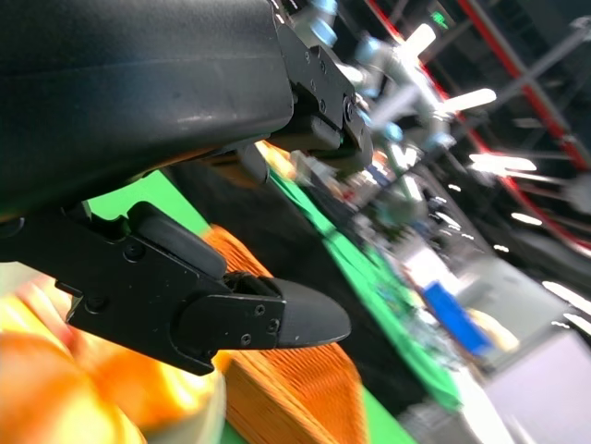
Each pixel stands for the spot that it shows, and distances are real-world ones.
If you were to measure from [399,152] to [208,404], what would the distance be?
1.36 meters

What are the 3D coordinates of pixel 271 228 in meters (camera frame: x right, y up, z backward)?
(-0.085, -0.014, -0.998)

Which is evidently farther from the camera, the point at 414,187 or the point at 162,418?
the point at 414,187

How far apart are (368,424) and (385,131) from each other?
1.13 meters

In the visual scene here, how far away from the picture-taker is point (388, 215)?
161.3 cm

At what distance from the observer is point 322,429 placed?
0.36 meters

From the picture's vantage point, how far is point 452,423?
1.09 metres

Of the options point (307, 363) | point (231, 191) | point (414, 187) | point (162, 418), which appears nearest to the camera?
point (162, 418)

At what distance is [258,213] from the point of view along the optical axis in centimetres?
99.0

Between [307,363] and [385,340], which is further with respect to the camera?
[385,340]

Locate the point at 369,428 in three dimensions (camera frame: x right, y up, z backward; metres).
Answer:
(0.118, -0.357, -0.625)

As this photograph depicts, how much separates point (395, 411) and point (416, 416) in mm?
88

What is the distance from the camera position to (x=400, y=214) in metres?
1.58

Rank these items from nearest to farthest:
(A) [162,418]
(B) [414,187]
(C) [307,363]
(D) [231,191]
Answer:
(A) [162,418], (C) [307,363], (D) [231,191], (B) [414,187]

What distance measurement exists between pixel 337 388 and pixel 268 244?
0.54m

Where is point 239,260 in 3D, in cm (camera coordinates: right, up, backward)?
(-8.9, -5.3, -51.9)

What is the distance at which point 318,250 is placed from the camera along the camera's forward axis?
1.00 meters

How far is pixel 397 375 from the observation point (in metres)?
1.03

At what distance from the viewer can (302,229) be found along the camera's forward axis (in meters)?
1.00

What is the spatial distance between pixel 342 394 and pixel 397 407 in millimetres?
638

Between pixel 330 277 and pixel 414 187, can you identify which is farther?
pixel 414 187

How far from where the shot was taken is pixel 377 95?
168.1cm

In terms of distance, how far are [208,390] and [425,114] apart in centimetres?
166.0
